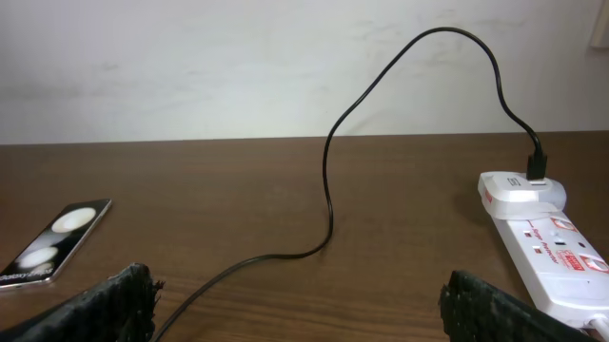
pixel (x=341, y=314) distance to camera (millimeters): 273
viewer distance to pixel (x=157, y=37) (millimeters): 595
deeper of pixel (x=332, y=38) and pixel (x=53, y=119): pixel (x=53, y=119)
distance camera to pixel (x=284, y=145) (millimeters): 609
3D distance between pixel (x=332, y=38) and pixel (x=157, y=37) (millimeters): 340
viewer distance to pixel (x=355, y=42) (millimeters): 534
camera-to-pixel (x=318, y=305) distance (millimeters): 284
